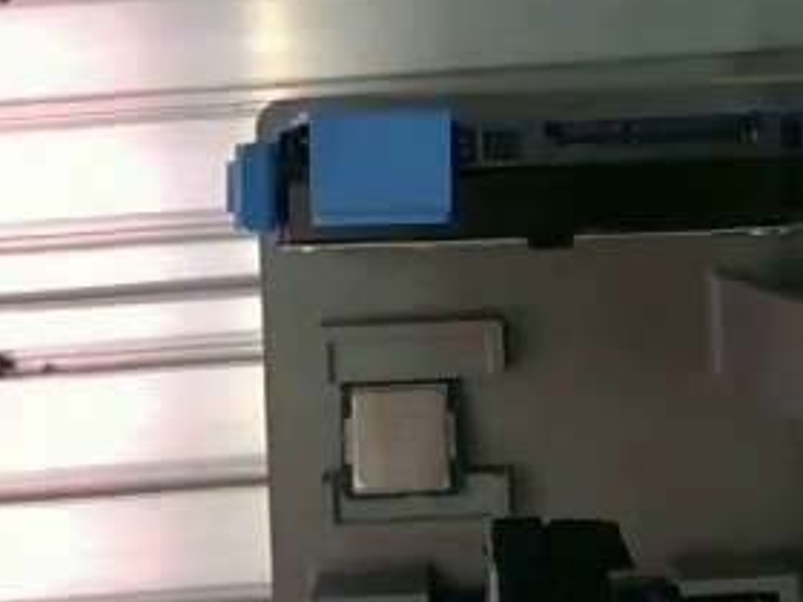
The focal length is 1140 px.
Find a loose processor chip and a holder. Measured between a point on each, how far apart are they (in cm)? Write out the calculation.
Loose processor chip: at (400, 437), depth ~ 34.9 cm
Holder: at (712, 437), depth ~ 36.1 cm
Offset across the image ~ 9.9 cm
Depth offset = 36.1 - 34.9 = 1.2 cm
Straight-line distance = sqrt(offset across the image**2 + depth offset**2) = sqrt(9.9**2 + 1.2**2) = 10.0 cm
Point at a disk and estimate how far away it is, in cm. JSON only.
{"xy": [569, 184], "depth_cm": 21.5}
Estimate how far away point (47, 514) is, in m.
0.364
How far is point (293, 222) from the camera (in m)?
0.213
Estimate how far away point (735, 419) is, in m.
0.362
